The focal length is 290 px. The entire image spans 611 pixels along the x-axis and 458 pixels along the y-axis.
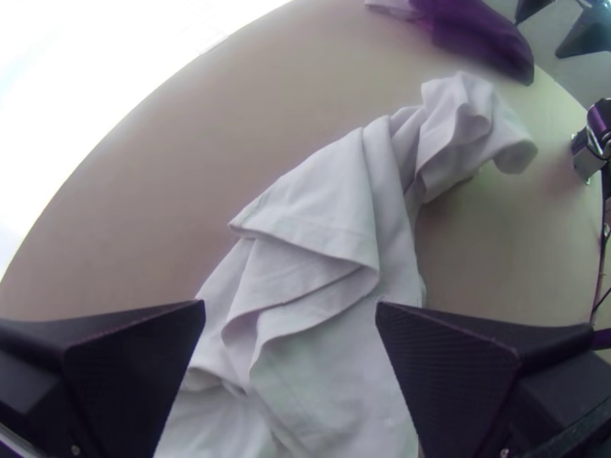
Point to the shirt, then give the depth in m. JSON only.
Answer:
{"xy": [319, 211], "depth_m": 0.254}

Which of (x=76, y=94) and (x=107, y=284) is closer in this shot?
(x=107, y=284)

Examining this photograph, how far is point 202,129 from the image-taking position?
1.151ft

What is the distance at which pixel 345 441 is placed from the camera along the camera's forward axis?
20.3 cm

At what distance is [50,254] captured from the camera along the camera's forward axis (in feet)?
0.922

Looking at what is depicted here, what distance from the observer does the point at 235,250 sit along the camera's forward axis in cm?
27.8

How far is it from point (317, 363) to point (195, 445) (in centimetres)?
14.7

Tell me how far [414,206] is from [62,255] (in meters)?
0.428

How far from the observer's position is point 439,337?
69 mm

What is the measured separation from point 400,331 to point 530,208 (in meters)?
0.373

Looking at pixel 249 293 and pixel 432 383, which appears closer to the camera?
pixel 432 383

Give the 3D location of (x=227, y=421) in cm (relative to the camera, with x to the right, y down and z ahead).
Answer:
(-6.8, 17.5, 21.8)

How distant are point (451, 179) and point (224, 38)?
447mm

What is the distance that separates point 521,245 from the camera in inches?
11.85

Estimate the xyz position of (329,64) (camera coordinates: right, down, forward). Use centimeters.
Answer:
(4.0, -25.5, 40.3)

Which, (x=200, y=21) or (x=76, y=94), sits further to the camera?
(x=200, y=21)

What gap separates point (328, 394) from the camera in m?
0.221

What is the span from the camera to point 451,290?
11.06 inches
